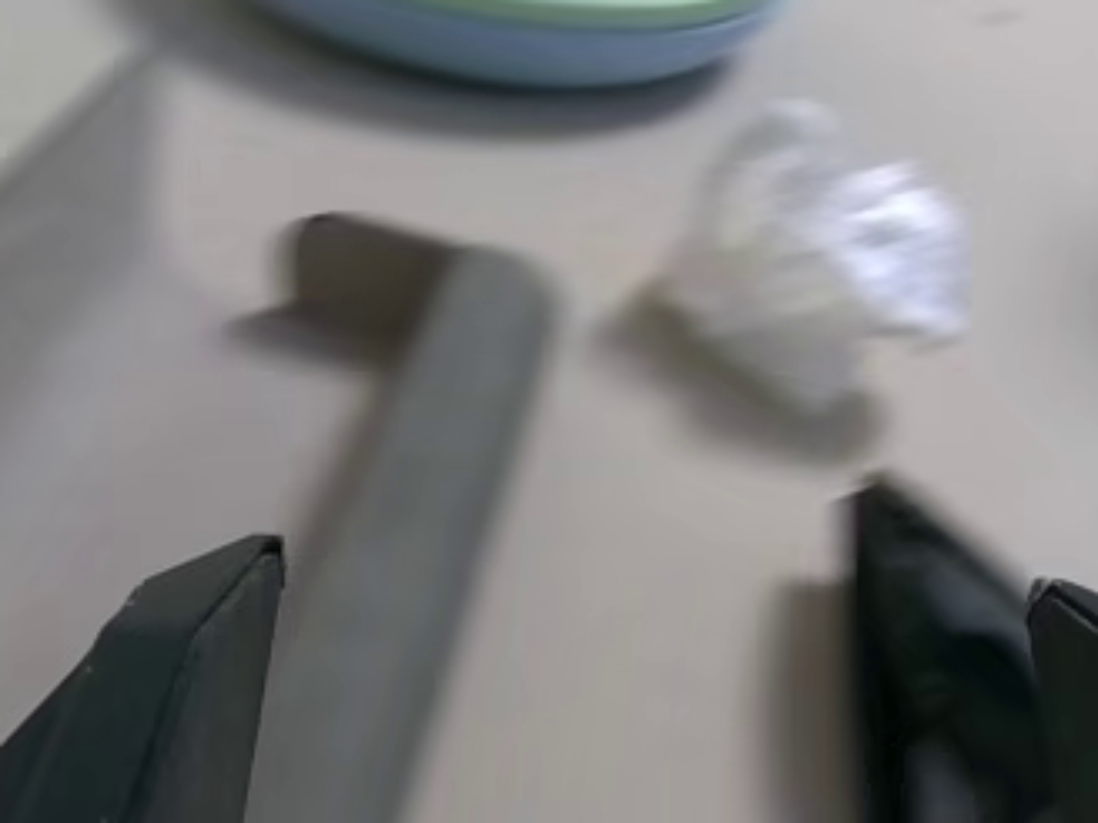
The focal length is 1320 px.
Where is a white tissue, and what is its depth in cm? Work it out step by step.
Pixel: (815, 255)
Edges: (707, 179), (913, 334)
Span in the image = √((913 - 707)² + (334 - 179)²) = 258 px
True span ≈ 5.5 cm
Depth = focal length × true span / span in the image = 1320 × 5.5 / 258 = 28.1 cm
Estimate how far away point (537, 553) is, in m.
0.237
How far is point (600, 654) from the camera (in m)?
0.222
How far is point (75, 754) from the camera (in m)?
0.090
